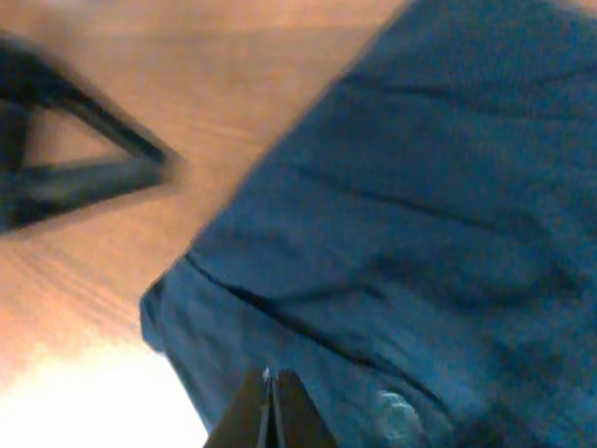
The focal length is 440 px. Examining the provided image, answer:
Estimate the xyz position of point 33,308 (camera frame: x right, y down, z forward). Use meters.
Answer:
(-0.276, 0.088, 0.438)

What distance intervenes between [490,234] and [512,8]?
12.2 centimetres

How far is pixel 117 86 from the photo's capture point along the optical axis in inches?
17.25

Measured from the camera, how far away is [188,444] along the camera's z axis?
29.9 cm

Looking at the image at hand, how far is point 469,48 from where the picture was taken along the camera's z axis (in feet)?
0.812

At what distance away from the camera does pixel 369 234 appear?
10.00 inches

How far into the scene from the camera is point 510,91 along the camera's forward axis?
0.767 ft

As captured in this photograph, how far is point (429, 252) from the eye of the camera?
23.6 centimetres

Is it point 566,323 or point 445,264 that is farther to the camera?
point 445,264

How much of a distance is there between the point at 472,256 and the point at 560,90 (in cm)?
9.0

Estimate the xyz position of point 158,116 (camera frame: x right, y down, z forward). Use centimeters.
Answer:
(-12.7, -9.7, 39.2)

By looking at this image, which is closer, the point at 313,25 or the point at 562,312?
the point at 562,312

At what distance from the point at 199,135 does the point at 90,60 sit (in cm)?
22.1

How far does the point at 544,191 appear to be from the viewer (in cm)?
21.1

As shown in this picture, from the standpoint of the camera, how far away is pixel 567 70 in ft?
0.724

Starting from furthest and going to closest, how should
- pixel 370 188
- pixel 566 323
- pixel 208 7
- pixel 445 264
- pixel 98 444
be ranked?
pixel 208 7 → pixel 98 444 → pixel 370 188 → pixel 445 264 → pixel 566 323

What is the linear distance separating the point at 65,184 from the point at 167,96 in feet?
0.811

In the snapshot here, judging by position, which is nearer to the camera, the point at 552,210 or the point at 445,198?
the point at 552,210

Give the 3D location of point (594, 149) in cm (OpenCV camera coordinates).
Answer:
(13.3, -3.4, 20.6)

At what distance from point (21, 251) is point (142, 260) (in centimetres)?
21.3

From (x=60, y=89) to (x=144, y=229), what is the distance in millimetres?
231

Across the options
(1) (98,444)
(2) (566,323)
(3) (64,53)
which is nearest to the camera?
(2) (566,323)

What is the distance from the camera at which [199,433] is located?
296 mm
